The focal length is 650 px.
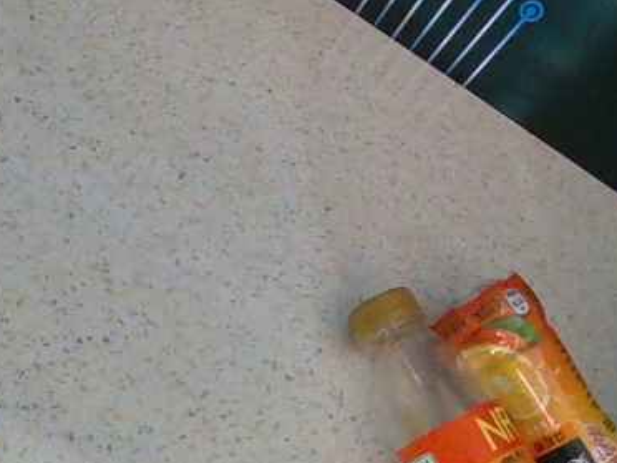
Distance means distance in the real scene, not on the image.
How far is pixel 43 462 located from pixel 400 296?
186mm

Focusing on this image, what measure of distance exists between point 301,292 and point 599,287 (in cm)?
25.6

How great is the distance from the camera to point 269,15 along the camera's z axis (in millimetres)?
484

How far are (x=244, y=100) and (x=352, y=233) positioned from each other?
11.4 centimetres

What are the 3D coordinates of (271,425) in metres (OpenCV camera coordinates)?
(-0.018, 0.096, 0.322)

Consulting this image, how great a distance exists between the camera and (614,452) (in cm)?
33.0

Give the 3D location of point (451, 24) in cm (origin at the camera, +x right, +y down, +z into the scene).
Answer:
(11.6, -16.7, 51.6)

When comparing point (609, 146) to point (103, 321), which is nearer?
point (103, 321)

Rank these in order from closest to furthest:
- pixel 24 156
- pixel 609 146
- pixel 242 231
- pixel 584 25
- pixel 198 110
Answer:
pixel 24 156, pixel 242 231, pixel 198 110, pixel 584 25, pixel 609 146

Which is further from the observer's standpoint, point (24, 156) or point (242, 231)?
point (242, 231)

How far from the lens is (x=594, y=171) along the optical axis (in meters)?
0.566

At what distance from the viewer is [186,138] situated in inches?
15.32

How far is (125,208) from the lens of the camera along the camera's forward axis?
1.135ft

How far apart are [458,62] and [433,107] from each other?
5.3 cm

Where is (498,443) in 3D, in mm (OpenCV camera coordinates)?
(87, 98, 302)

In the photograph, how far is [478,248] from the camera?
45.5 cm

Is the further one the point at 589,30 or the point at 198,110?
the point at 589,30

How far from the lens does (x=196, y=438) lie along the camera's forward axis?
302mm

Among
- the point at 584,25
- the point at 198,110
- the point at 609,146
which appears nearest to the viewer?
the point at 198,110

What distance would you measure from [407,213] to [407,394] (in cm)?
14.2

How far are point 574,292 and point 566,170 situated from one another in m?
0.127

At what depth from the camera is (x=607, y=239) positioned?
20.83 inches

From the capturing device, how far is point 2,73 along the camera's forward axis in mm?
354
